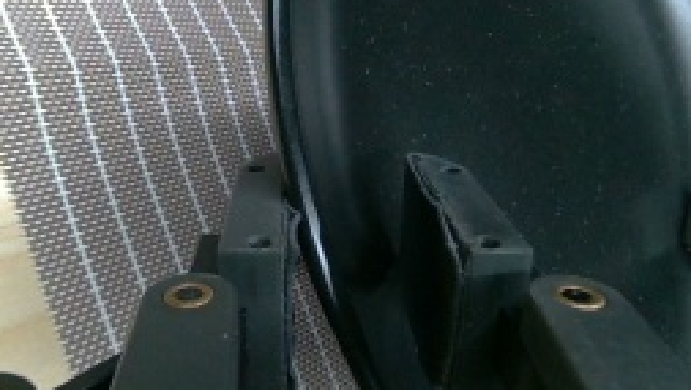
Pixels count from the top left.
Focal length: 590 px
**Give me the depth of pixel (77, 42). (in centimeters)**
Its depth is about 16.7 cm.

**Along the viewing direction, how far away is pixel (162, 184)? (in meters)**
Around 0.172 m.

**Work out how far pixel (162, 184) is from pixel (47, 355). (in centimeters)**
That's roughly 5.7 cm.

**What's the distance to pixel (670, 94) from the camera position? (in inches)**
About 8.2 in.

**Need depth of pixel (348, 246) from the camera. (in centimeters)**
Roughly 10.6 cm from the viewpoint.

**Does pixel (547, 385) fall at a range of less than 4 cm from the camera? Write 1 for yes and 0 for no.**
0

